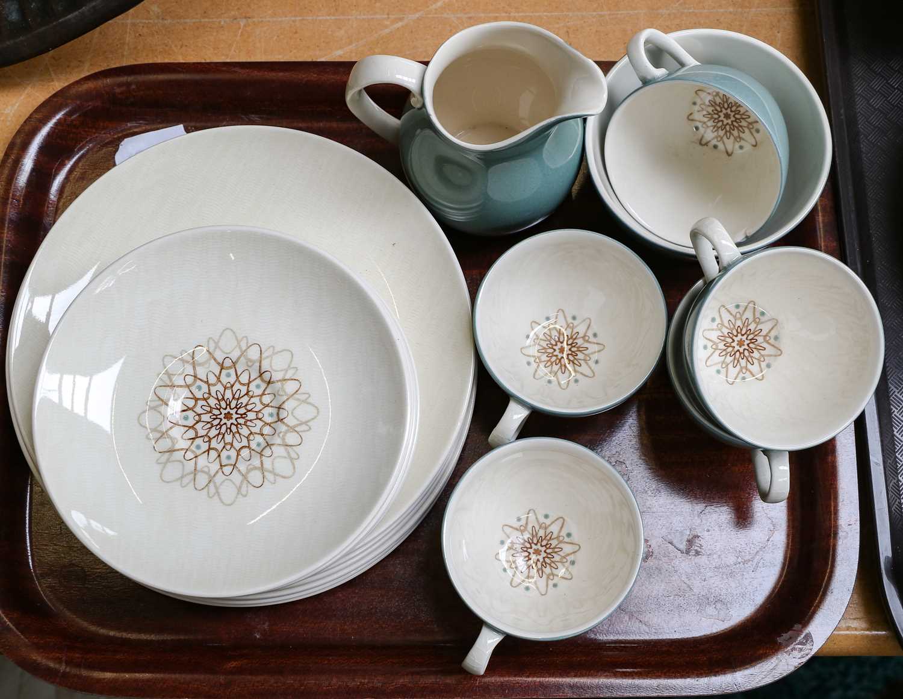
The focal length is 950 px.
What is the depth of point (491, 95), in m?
0.540
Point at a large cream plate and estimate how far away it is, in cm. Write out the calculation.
Position in the image: (295, 209)
Endpoints: (64, 213), (469, 299)
Size in pixels = √((469 - 64)² + (299 - 213)²) = 414 px
Real size ≈ 22.6 cm
Distance = focal length · real size / size in pixels = 950 · 22.6 / 414 = 51.9 cm
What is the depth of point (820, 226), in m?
0.557
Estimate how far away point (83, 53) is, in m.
0.607
